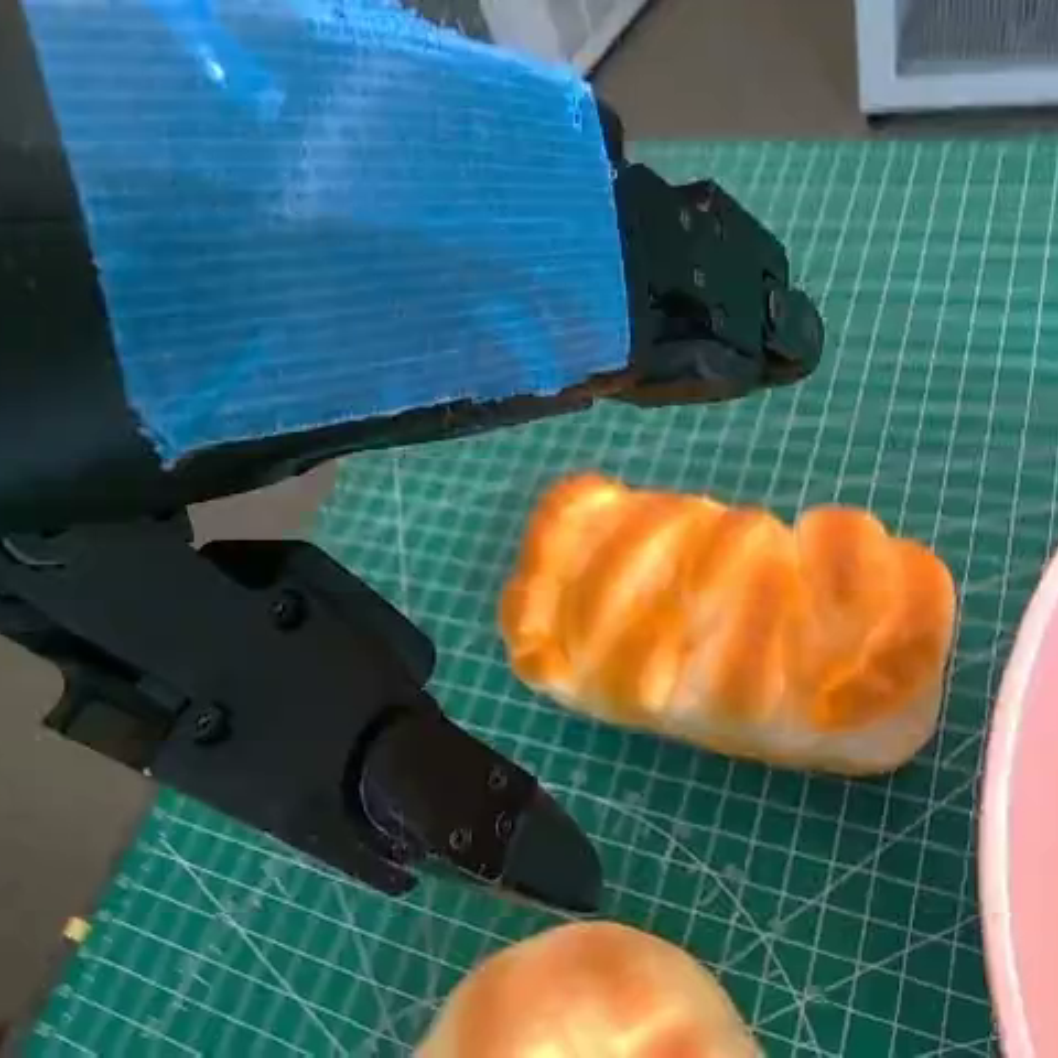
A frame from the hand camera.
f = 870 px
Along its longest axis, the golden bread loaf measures 10.7 cm.
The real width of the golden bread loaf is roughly 5.7 cm.
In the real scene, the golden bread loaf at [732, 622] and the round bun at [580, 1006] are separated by 8.3 cm, point to point.
